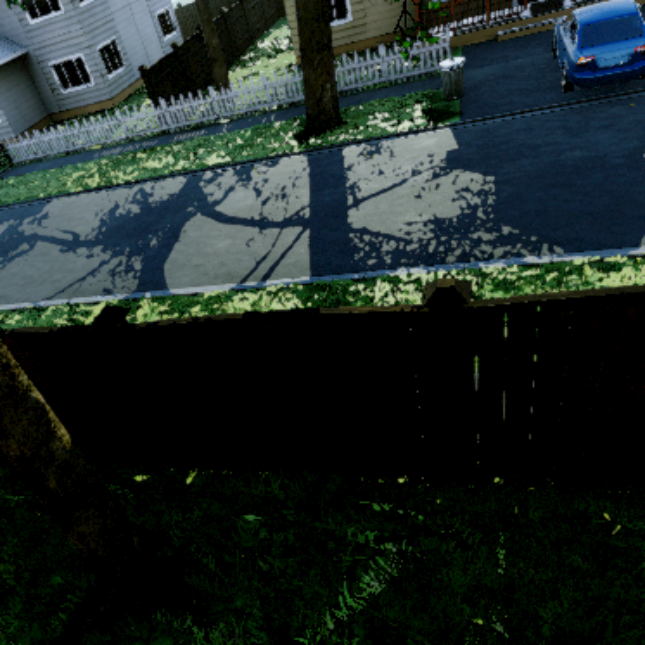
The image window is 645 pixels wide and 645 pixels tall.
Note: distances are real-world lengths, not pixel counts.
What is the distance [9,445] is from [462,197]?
33.7 ft

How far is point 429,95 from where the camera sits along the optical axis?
17760 millimetres

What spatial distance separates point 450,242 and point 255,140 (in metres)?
9.62

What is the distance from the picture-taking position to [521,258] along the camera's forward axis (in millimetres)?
10055

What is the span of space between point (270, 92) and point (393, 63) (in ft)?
15.1

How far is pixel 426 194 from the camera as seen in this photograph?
41.8 ft

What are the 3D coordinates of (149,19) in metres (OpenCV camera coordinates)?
(-9.66, -16.22, 31.24)

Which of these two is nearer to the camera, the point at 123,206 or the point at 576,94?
the point at 576,94

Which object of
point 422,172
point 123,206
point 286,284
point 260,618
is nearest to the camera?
point 260,618

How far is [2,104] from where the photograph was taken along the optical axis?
25.1 metres

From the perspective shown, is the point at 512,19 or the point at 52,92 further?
the point at 52,92

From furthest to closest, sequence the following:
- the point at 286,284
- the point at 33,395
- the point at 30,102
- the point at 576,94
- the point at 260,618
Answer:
the point at 30,102
the point at 576,94
the point at 286,284
the point at 260,618
the point at 33,395

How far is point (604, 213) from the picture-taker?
10634 millimetres

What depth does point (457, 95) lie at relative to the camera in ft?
55.6

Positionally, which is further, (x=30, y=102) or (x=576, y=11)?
(x=30, y=102)

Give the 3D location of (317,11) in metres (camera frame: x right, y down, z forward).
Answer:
(-0.31, -7.99, 15.63)

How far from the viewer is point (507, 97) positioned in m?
16.2

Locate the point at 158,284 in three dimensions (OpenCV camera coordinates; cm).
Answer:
(-372, -80, 1210)

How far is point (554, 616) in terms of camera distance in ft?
15.9

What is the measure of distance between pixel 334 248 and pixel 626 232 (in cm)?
500

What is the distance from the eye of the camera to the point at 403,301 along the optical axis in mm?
9477

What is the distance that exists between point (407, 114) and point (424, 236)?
675 centimetres

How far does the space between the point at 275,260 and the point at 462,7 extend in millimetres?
15104
